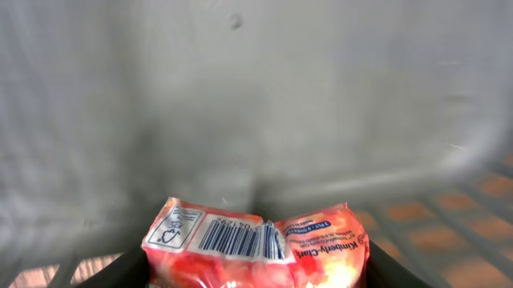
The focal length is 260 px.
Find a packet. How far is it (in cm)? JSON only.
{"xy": [214, 248], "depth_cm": 6.9}
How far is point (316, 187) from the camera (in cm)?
17.6
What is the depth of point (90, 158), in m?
0.145
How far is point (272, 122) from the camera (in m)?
0.157
